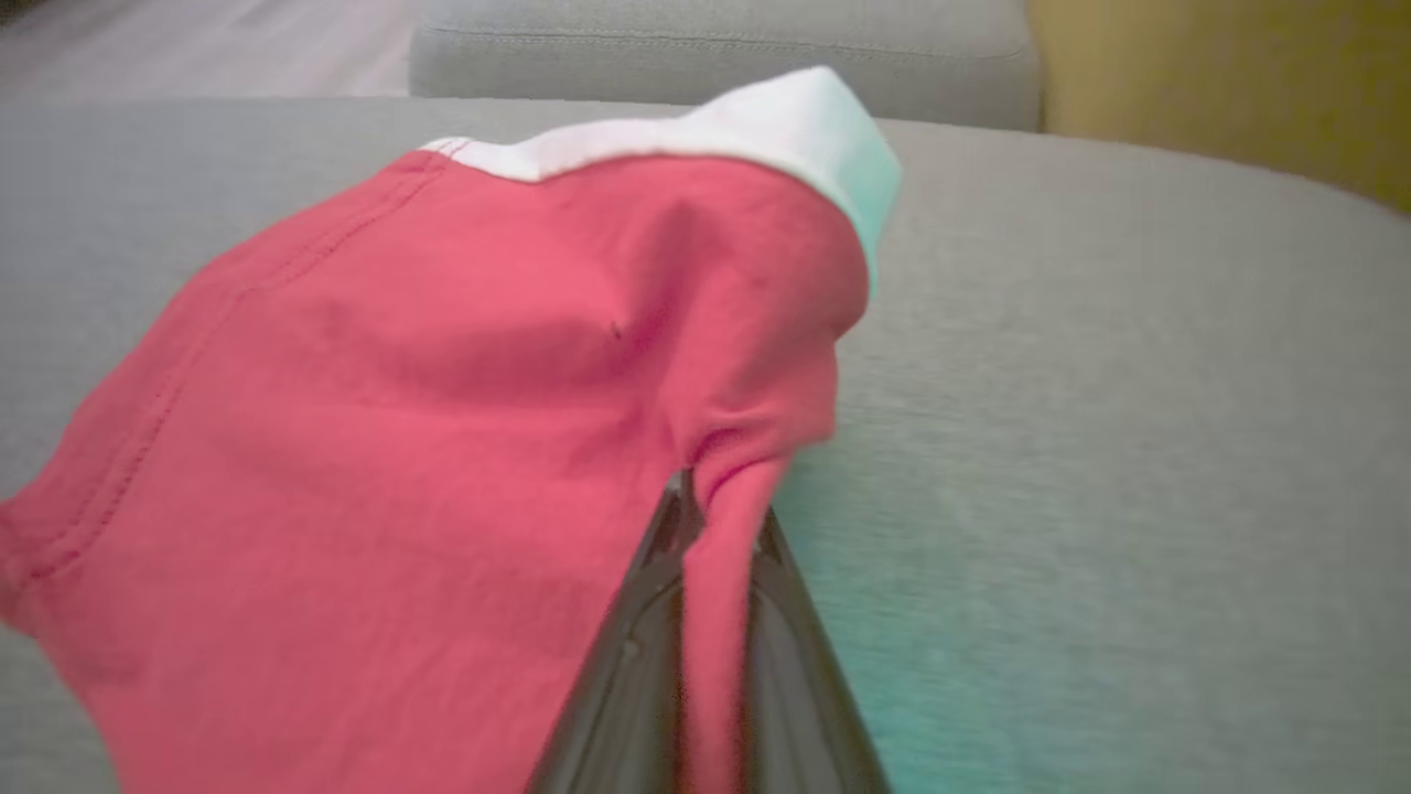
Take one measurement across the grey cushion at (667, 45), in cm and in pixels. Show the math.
True span ~ 52.5 cm
Edge pixels: (415, 32), (1037, 65)
Apparent span = sqrt((1037 - 415)**2 + (65 - 32)**2) = 623 px
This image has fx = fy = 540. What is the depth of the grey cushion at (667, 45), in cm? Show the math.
Distance from the camera = focal length * true span / apparent span = 540 * 52.5 / 623 = 45.5 cm
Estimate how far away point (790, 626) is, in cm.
6.8
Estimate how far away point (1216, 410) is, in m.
0.161
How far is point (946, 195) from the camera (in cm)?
22.4
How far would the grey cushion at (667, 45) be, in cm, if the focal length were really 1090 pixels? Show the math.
Distance from the camera = focal length * true span / apparent span = 1090 * 52.5 / 623 = 91.9 cm
